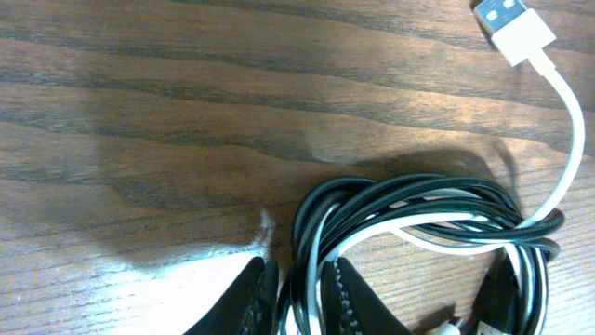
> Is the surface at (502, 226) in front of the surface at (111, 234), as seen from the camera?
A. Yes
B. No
B
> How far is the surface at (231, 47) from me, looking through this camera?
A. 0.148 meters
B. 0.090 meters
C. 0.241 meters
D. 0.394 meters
B
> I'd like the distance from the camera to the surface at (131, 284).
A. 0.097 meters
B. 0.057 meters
A
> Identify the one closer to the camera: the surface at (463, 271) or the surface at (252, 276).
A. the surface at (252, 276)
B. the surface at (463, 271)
A
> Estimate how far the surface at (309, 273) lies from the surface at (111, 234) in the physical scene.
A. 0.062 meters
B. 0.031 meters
A
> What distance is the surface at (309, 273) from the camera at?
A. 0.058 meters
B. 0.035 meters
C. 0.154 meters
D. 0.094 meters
D
